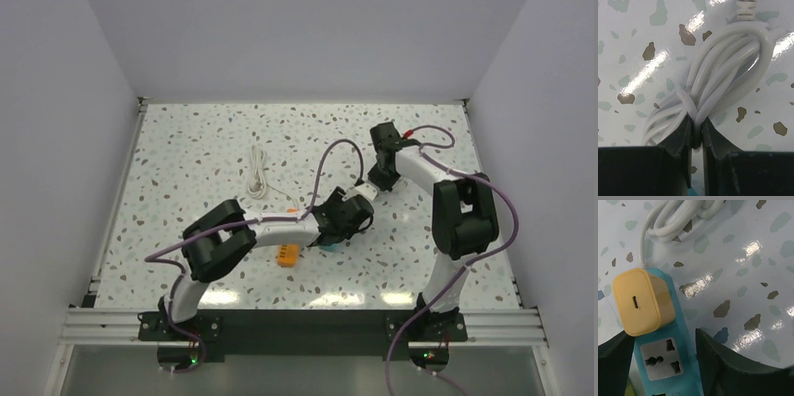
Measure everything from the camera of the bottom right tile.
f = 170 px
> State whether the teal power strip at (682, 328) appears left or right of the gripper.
right
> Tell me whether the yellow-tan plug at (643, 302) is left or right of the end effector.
left
